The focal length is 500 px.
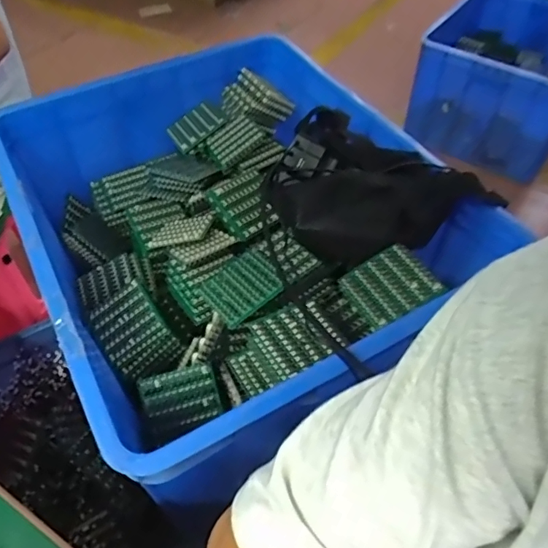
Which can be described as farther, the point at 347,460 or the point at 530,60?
the point at 530,60

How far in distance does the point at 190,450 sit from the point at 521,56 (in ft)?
7.044

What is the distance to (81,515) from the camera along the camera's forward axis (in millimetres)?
723

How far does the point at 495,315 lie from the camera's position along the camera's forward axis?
0.696ft

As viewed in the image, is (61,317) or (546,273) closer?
(546,273)

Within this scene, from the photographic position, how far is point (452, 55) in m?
1.708

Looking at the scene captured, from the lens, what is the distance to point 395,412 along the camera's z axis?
0.247 meters

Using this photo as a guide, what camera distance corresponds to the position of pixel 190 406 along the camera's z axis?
55.8 cm

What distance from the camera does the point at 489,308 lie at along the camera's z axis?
21.6 centimetres

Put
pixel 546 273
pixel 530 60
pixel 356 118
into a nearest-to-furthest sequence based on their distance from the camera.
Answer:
pixel 546 273 → pixel 356 118 → pixel 530 60

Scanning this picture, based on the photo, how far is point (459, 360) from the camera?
220mm

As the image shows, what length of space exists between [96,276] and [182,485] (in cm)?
34.3

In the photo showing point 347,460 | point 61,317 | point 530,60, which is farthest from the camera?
point 530,60

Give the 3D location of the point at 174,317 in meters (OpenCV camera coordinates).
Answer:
(-0.147, 0.065, 0.738)

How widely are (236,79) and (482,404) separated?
0.787 m

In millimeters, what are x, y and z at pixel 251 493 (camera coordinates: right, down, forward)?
(-13, 131, 297)

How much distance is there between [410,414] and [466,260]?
0.479 metres

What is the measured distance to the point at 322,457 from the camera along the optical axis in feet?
0.883

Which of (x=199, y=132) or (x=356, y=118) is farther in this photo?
(x=199, y=132)

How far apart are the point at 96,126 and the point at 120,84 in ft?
0.264

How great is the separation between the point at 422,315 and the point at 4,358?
0.766 metres

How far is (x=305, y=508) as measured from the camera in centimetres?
26.6

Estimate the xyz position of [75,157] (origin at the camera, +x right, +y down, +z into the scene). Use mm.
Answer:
(-335, -196, 844)
